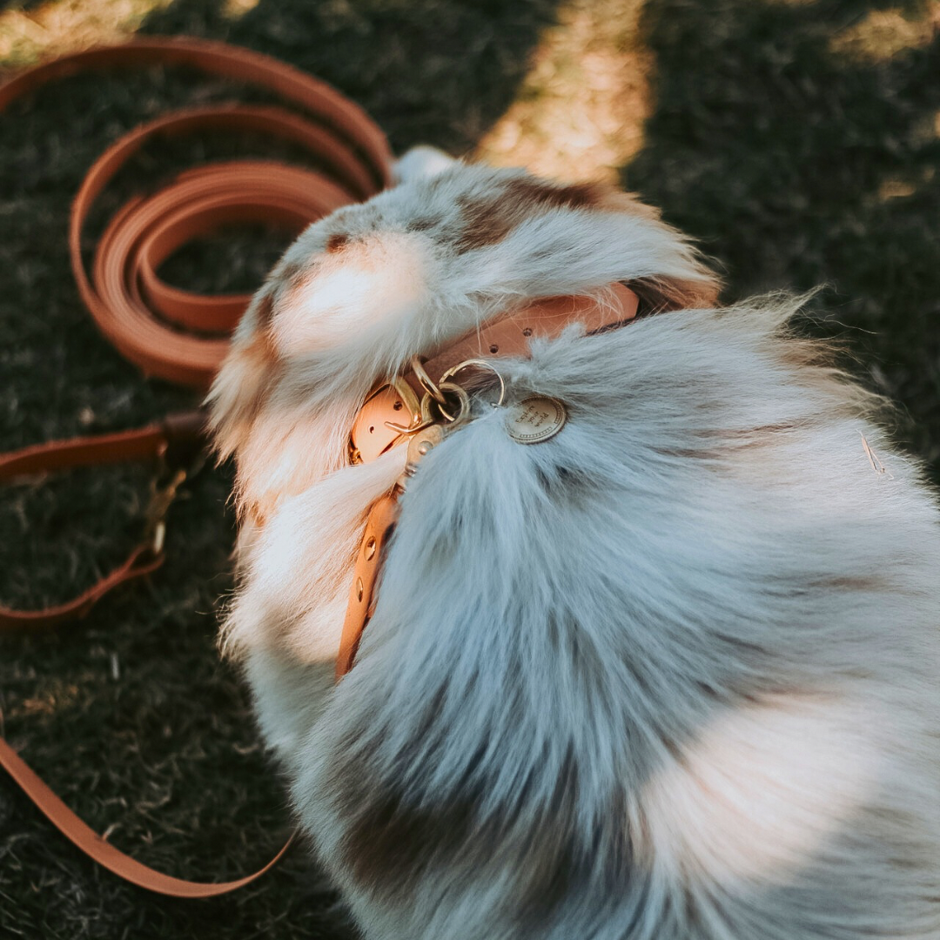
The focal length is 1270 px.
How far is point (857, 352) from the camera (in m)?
0.913
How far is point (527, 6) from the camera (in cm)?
109.9
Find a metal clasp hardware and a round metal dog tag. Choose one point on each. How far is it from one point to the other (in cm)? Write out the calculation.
Metal clasp hardware: pixel (164, 500), depth ≈ 83.2 cm
Round metal dog tag: pixel (535, 419), depth ≈ 56.0 cm
Difference in the image plane ≈ 23.3 cm
Depth difference = 83.2 - 56.0 = 27.2 cm
Straight-line distance = sqrt(difference in the image plane^2 + depth difference^2) = sqrt(23.3^2 + 27.2^2) = 35.8 cm
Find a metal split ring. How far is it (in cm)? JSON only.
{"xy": [481, 365], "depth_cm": 57.2}
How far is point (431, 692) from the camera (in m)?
0.529
